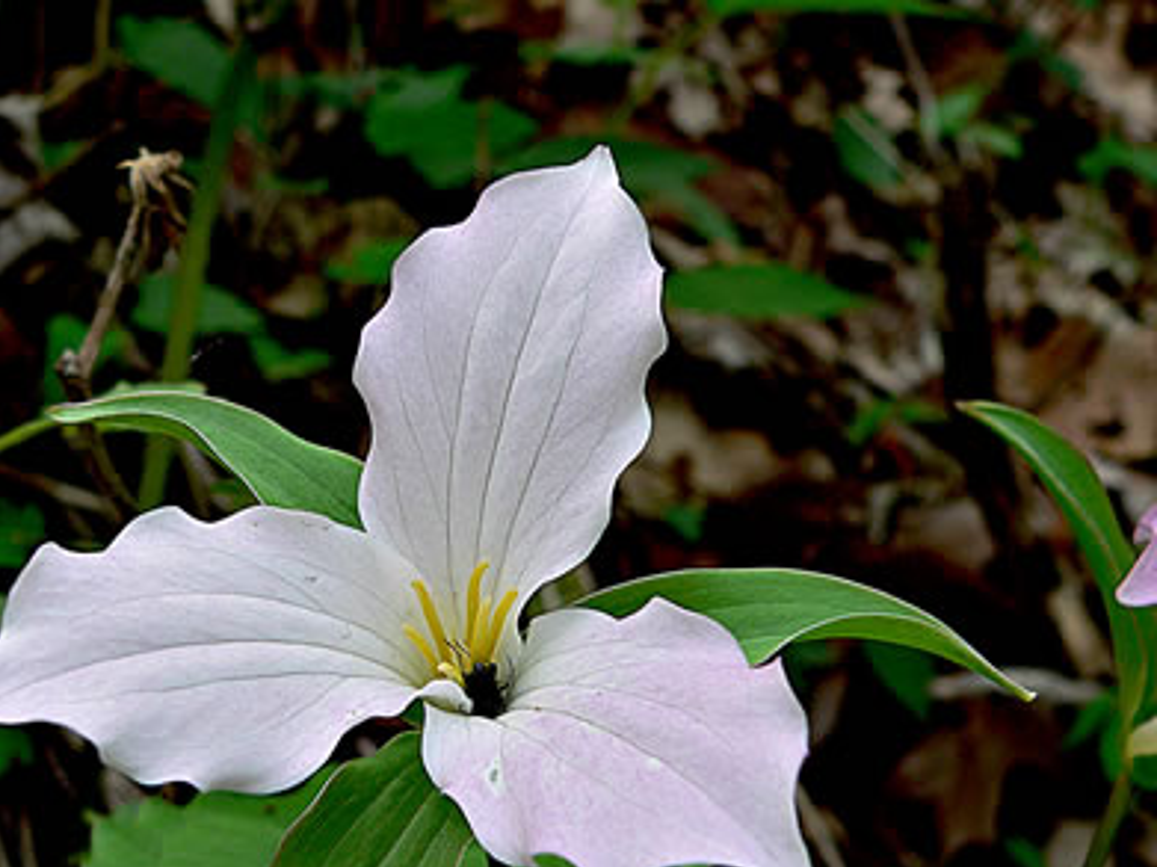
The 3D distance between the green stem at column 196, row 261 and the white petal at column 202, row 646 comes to 161 mm.
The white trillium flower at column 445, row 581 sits 257 mm from the camera.
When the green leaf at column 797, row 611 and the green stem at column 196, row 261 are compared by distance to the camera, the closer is the green leaf.
